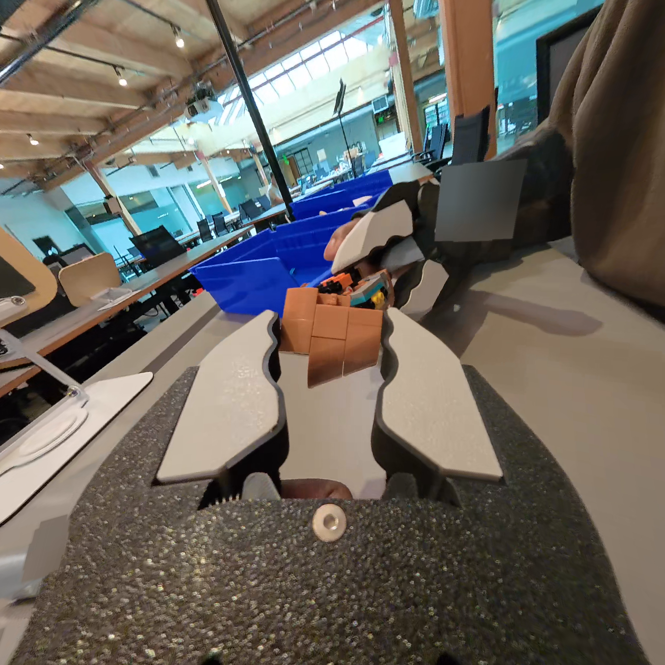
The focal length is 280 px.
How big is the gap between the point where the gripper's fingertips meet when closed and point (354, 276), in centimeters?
5.1

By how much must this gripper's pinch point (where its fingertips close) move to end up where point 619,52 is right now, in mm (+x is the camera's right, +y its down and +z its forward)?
(209, -193, 58)

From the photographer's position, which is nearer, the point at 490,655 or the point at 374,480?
the point at 490,655

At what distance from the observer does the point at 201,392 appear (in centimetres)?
8.2

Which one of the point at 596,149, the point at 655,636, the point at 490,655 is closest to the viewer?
the point at 490,655

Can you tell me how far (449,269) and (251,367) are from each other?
0.207 m

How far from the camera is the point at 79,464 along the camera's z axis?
29.9 cm

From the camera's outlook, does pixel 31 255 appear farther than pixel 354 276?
Yes

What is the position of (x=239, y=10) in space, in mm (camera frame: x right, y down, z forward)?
(-1380, -4794, 4154)

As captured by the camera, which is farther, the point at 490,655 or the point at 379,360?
the point at 379,360

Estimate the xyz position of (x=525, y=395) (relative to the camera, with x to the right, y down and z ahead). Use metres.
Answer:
(0.134, 0.043, 0.194)

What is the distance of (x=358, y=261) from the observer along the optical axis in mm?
188

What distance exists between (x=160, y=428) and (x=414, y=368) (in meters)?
0.074

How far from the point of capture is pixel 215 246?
8.275ft

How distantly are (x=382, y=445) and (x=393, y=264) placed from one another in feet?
0.678

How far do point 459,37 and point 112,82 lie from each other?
6.282 metres

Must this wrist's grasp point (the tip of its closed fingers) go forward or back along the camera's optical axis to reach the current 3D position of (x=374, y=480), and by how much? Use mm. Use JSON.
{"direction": "forward", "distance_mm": 34}

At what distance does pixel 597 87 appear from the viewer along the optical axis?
0.218m

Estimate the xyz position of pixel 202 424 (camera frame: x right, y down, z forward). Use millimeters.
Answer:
(-34, 24, 72)

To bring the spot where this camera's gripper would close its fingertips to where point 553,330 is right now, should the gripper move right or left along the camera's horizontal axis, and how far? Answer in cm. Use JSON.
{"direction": "right", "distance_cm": 18.7}

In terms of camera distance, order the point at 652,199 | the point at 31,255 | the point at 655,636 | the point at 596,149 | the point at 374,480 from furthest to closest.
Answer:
the point at 31,255, the point at 596,149, the point at 652,199, the point at 374,480, the point at 655,636

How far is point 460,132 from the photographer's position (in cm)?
102.6

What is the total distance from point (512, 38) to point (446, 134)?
6.489 ft

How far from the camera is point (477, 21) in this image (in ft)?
3.912

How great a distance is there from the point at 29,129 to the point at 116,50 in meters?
2.256

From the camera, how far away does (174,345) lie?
506 mm

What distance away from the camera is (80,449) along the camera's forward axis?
1.051 feet
